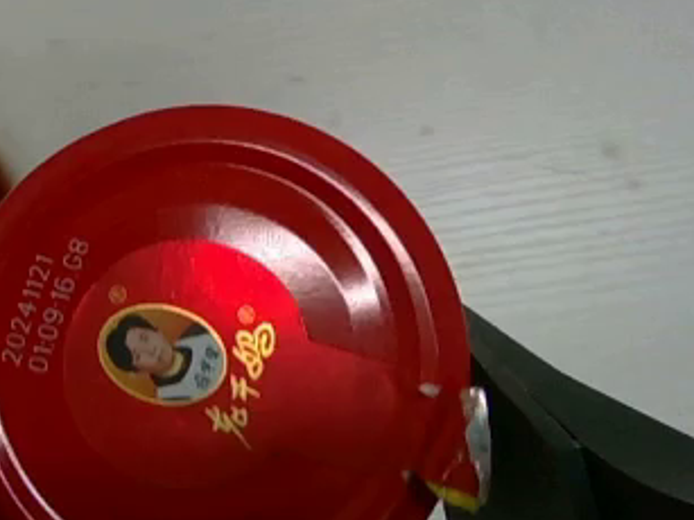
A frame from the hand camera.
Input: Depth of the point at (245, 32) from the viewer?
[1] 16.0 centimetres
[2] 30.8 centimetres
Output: [2] 30.8 centimetres
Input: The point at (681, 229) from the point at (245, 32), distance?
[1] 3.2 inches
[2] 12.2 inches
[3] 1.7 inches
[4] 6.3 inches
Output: [4] 6.3 inches
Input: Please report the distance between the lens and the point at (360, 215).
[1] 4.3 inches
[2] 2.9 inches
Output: [1] 4.3 inches
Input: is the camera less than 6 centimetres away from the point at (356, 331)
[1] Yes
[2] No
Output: [2] No
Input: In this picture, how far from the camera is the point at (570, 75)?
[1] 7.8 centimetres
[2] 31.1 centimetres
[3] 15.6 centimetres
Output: [2] 31.1 centimetres
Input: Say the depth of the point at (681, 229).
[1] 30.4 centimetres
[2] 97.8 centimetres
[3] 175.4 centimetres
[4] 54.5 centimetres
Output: [1] 30.4 centimetres
